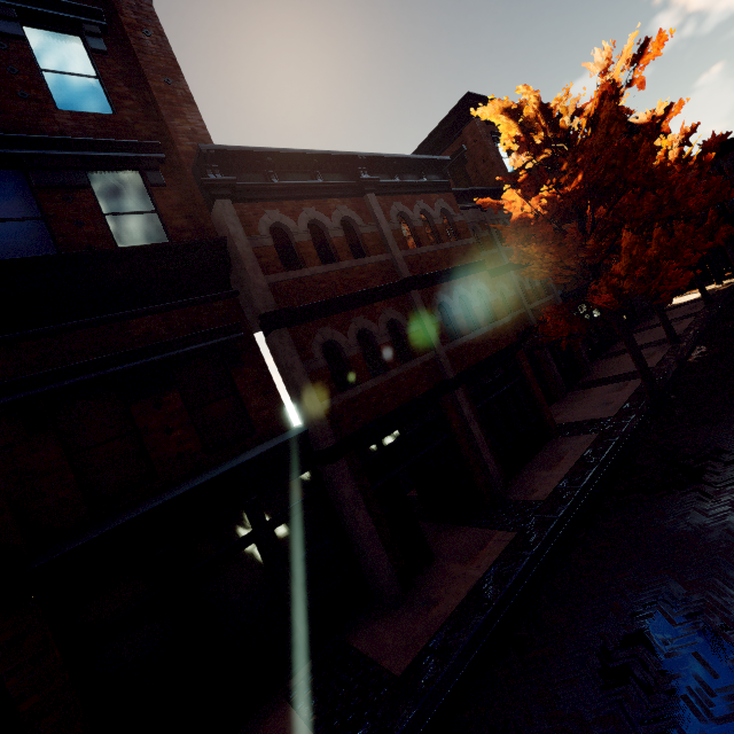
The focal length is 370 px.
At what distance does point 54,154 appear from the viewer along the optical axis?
252 inches

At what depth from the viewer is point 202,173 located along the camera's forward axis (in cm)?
725

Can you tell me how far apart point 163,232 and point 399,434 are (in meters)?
6.60

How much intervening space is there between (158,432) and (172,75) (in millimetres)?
7724

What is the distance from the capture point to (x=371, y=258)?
9180 mm

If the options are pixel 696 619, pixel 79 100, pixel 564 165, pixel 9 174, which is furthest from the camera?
pixel 564 165

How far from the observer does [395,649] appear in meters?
6.13

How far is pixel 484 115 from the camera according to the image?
11.2 m

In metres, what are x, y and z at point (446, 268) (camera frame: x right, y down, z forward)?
(2.29, -2.82, 10.56)

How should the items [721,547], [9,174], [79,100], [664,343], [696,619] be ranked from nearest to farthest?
[696,619] → [721,547] → [9,174] → [79,100] → [664,343]

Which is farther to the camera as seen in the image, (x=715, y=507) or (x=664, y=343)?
(x=664, y=343)

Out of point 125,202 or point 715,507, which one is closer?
point 715,507

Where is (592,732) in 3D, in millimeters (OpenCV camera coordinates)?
(2448, 3968, 3986)

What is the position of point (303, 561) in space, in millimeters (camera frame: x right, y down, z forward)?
(-1235, 3772, 7121)

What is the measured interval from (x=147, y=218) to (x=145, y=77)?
3.17 meters

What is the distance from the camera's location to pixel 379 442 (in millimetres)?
8156

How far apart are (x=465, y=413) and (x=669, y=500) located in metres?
4.30

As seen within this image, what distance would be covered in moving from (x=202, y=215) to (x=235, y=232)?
1207mm

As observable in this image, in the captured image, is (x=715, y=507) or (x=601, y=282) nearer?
(x=715, y=507)

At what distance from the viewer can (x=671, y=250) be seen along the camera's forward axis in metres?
16.0

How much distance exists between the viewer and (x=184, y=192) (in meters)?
7.74

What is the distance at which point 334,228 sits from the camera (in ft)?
29.0

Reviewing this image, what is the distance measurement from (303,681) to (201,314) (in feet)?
22.6
